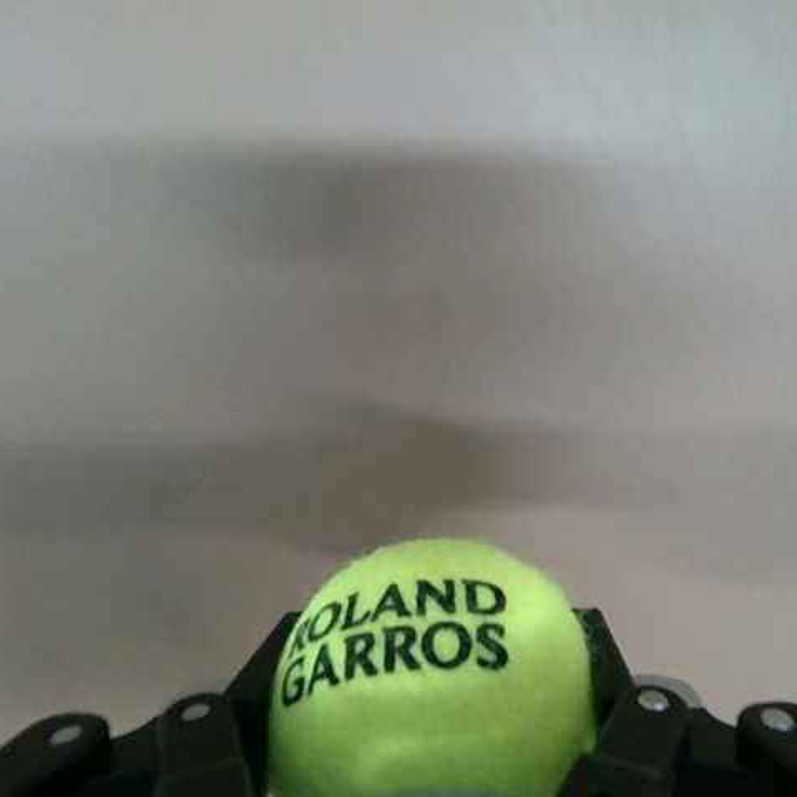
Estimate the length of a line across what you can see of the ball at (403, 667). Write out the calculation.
Actual size ≈ 5.8 cm
Edge pixels: (278, 667), (590, 667)
Size in pixels = 590 − 278 = 312 px
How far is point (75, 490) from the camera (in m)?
0.254
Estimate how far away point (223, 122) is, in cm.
20.2
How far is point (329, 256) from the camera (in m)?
0.216
